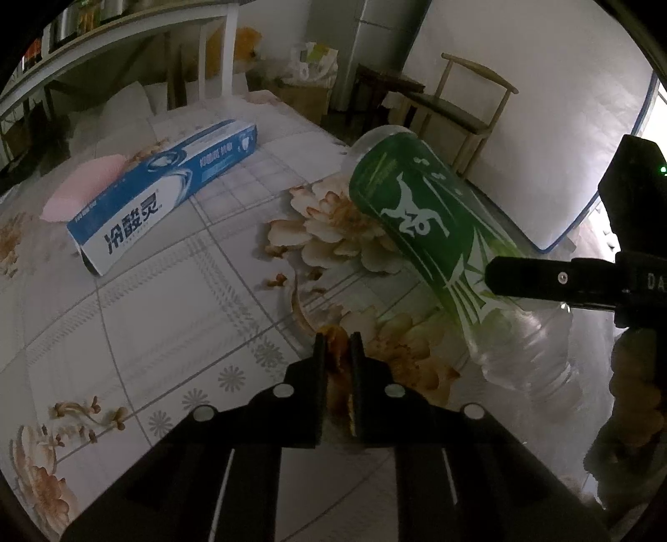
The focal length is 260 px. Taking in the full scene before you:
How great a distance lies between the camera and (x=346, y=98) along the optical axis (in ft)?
4.414

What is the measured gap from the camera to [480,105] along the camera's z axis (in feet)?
3.199

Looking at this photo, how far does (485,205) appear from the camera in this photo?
122.5 centimetres

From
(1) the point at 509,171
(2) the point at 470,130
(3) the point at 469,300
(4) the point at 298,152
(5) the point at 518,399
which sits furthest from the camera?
(1) the point at 509,171

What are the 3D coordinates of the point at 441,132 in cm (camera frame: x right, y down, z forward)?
(65.9, -91.1, 126.9)

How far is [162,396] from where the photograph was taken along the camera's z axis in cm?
10.3

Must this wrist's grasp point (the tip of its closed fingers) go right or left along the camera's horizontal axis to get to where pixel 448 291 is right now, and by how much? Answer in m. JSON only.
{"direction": "right", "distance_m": 0.060}

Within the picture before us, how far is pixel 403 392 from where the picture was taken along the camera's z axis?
0.240 ft

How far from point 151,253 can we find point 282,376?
12.6cm

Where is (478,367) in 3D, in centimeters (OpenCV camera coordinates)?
(10.2, 5.9, 15.3)

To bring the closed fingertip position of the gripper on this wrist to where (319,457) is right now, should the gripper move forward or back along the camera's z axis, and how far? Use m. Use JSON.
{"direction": "back", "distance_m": 0.021}

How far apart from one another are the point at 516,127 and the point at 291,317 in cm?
148.6

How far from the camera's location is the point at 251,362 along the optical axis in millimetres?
126

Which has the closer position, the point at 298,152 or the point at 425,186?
the point at 425,186

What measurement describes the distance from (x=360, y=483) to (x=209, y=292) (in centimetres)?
13.8

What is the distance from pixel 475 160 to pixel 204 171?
1.420m

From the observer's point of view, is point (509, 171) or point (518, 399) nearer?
point (518, 399)

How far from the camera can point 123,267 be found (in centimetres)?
13.9

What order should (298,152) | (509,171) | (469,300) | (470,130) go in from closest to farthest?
(469,300)
(298,152)
(470,130)
(509,171)

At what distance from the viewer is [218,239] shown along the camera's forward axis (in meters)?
0.166

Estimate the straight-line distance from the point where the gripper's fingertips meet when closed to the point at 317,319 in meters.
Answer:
0.026

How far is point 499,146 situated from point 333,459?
5.026 feet

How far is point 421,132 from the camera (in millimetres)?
1298

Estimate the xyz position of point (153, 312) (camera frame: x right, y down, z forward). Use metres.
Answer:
(-0.107, 0.018, 0.127)

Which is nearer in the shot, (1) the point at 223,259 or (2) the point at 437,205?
(2) the point at 437,205

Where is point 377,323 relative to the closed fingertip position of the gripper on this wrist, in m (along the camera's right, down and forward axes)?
(0.029, -0.009, 0.029)

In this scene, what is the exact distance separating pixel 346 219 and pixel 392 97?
1.262 meters
